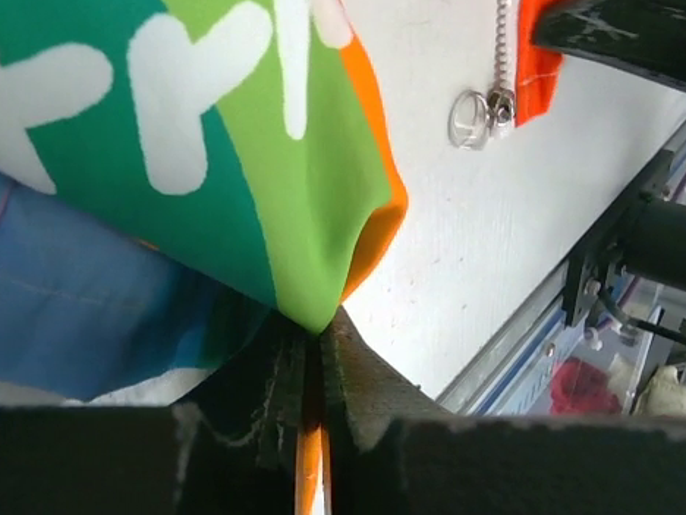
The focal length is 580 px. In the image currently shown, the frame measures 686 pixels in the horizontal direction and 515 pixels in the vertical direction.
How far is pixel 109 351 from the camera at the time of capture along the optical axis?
0.376ft

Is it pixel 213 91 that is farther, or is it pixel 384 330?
pixel 384 330

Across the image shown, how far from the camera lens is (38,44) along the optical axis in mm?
74

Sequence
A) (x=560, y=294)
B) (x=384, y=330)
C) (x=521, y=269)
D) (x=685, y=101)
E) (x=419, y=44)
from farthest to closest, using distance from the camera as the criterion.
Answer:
(x=685, y=101), (x=560, y=294), (x=521, y=269), (x=384, y=330), (x=419, y=44)

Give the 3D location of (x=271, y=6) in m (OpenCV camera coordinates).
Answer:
(-0.011, -0.039, 0.088)

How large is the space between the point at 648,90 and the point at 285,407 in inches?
16.18

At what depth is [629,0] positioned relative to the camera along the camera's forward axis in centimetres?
20.6

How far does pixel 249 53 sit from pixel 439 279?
0.165m

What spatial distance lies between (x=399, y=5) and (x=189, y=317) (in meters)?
0.104

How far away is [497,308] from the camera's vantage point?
0.305 meters

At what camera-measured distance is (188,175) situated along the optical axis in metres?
0.091

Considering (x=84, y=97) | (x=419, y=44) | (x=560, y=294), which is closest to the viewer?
(x=84, y=97)

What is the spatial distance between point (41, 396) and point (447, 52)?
0.155 metres

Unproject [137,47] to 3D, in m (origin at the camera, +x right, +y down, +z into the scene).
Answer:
(-0.029, -0.030, 0.078)

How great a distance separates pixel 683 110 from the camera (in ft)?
1.690

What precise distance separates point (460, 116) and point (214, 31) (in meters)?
0.142

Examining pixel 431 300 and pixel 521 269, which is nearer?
pixel 431 300

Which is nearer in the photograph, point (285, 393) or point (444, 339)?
point (285, 393)

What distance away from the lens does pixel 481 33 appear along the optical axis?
7.93 inches

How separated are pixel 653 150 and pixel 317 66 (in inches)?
17.47

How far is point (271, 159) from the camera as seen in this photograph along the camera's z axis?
97 millimetres

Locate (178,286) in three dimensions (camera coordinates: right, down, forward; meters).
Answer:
(-0.036, 0.006, 0.124)

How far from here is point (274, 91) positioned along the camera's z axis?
0.093m
